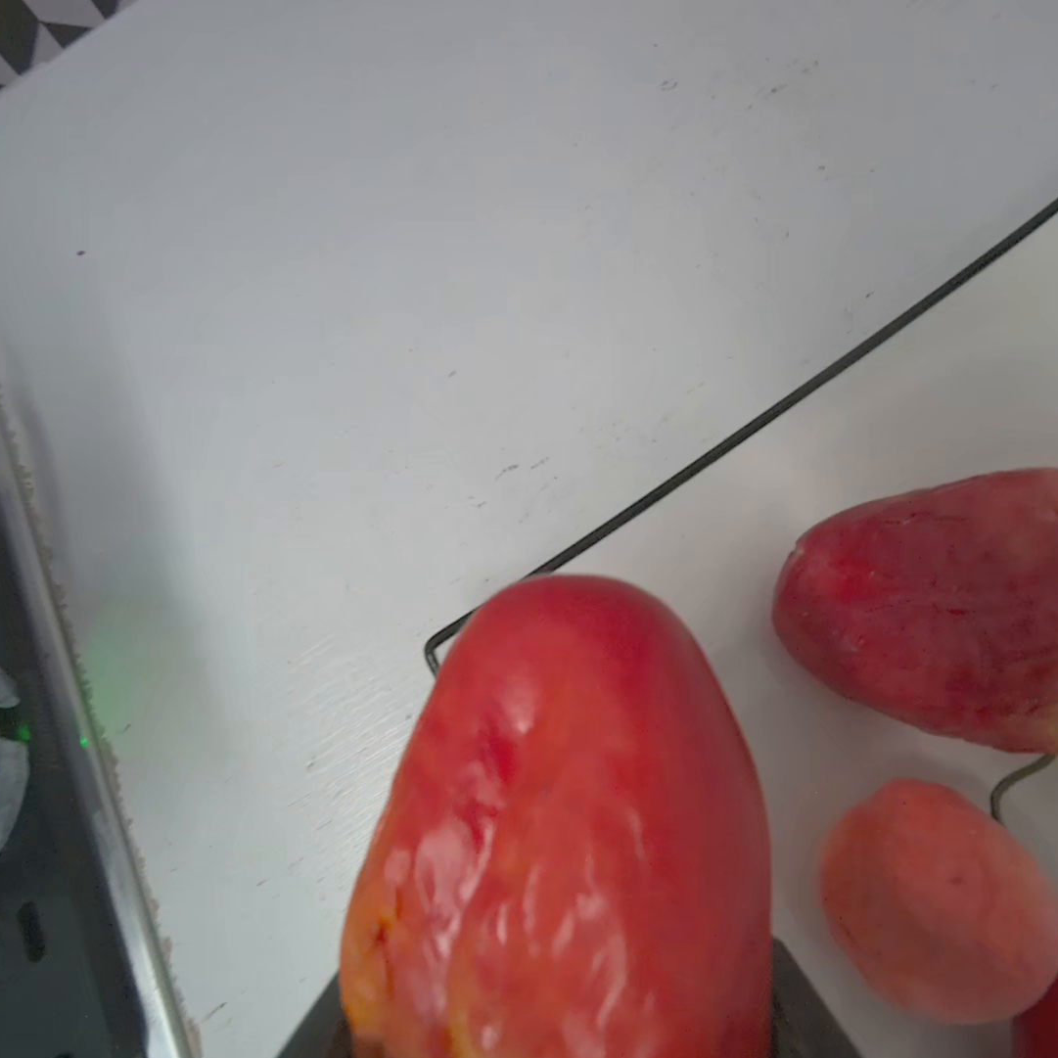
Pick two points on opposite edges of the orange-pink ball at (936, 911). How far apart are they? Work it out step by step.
True size ≈ 4.0 cm
Edge pixels: (866, 982), (1012, 837)
Size in the image = √((1012 - 866)² + (982 - 837)²) = 206 px
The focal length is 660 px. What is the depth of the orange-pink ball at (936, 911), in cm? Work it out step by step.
Distance from the camera = focal length · true size / size in the image = 660 · 4.0 / 206 = 12.8 cm
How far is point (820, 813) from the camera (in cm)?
16.0
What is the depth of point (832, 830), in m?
0.157
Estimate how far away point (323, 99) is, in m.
0.248
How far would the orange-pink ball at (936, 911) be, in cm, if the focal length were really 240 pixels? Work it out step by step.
Distance from the camera = focal length · true size / size in the image = 240 · 4.0 / 206 = 4.7 cm
